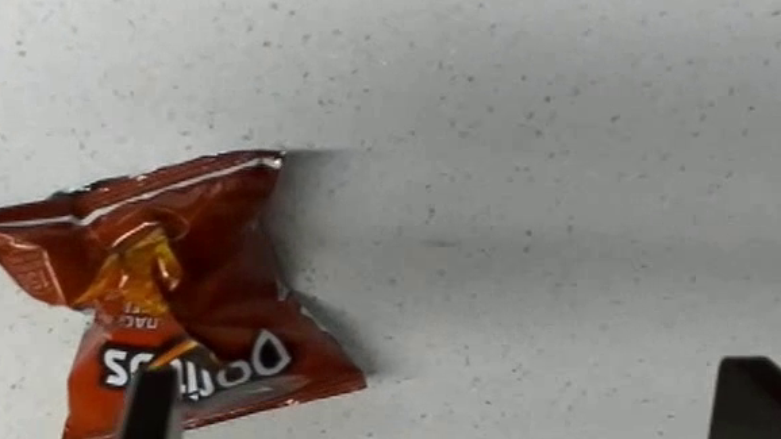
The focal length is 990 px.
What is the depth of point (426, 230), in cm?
44.3
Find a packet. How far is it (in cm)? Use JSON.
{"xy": [141, 249], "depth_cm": 37.6}
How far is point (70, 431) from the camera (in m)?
0.434
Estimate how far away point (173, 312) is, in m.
0.375
